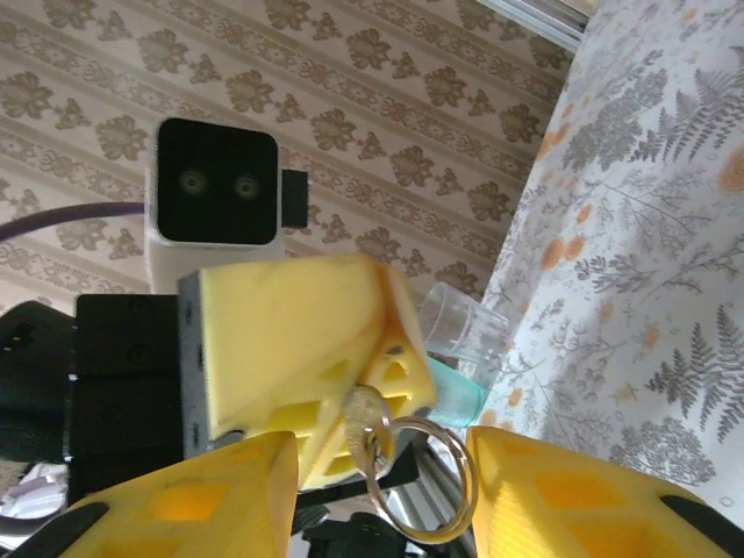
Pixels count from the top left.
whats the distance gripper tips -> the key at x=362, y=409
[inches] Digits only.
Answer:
0.5
